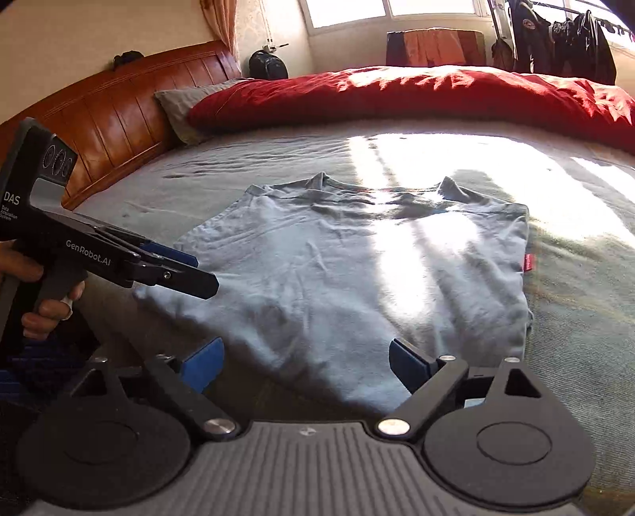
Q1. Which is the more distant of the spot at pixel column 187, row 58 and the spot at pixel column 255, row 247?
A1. spot at pixel column 187, row 58

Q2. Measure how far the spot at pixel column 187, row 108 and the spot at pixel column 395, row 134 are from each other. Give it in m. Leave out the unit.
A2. 1.108

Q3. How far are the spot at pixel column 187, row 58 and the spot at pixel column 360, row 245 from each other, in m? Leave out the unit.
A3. 1.717

